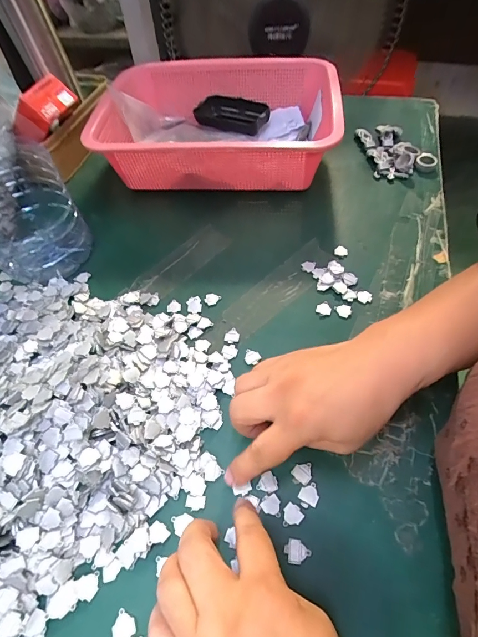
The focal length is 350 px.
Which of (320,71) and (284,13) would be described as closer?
(320,71)

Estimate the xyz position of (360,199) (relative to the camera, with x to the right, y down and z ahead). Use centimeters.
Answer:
(15.2, -15.0, 44.4)

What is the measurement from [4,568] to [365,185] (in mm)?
509

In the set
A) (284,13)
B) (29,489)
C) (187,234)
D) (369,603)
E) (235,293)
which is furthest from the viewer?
(284,13)

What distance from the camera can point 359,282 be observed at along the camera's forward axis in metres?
0.366

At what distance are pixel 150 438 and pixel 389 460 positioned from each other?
18.4 cm

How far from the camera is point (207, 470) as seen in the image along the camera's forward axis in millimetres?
271

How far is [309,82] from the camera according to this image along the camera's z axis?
0.483 metres

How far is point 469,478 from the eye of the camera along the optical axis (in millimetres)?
197

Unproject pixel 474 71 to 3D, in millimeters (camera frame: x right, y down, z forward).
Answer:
(998, -1047, 1496)

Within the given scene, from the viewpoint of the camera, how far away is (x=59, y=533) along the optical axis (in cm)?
24.6

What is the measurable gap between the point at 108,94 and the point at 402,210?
39.4 centimetres

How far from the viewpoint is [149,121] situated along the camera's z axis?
48.4 cm

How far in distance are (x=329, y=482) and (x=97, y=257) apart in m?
0.337

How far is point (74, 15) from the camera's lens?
1.370 metres

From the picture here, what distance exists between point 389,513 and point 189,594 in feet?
0.486

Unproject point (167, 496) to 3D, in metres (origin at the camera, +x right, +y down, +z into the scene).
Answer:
(-0.054, 0.133, 0.264)

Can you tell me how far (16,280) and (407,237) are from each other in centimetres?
44.2

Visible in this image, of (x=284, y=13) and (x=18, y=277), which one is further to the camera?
(x=284, y=13)

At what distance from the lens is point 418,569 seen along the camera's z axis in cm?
23.0

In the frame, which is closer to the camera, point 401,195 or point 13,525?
point 13,525

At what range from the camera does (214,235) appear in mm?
415

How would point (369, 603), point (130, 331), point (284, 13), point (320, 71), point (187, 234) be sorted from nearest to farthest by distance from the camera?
1. point (369, 603)
2. point (130, 331)
3. point (187, 234)
4. point (320, 71)
5. point (284, 13)
